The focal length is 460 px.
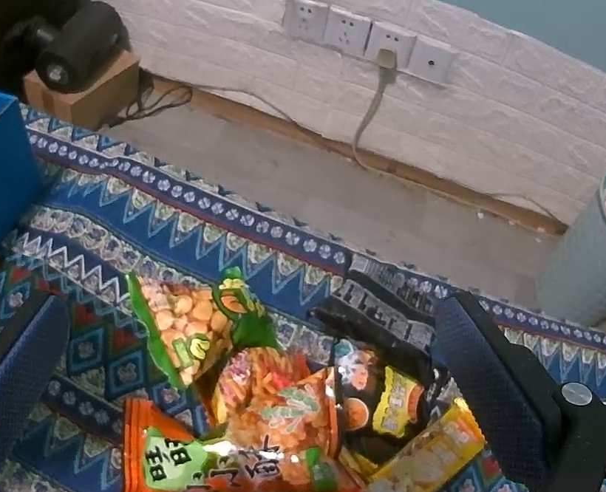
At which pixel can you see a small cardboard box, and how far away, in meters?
[96, 97], 0.874 meters

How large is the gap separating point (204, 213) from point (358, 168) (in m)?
0.656

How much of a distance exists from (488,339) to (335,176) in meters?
0.900

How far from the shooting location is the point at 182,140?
3.163 ft

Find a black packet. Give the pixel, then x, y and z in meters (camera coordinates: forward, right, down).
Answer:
(378, 373), at (0.341, 0.059, 0.099)

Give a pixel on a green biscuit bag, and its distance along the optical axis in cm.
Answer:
[200, 329], 27.7 cm

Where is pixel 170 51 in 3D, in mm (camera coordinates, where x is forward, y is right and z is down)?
(951, -303, -445)

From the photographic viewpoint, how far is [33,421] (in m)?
0.276

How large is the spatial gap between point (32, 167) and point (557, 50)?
2.691 feet

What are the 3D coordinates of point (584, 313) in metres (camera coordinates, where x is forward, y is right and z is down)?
(0.789, 0.565, 0.157)

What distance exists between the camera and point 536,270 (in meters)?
0.935

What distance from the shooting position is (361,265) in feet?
1.187

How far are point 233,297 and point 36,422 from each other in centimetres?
17.7

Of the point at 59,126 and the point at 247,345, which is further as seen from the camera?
the point at 59,126

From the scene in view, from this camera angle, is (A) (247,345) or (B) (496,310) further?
(B) (496,310)

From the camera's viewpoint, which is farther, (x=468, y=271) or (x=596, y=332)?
(x=468, y=271)

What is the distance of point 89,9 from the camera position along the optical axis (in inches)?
33.26

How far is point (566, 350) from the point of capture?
38.0cm

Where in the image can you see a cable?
[375,109]

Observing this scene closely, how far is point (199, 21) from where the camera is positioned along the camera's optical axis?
0.865 meters

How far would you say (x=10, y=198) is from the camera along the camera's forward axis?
34.7cm
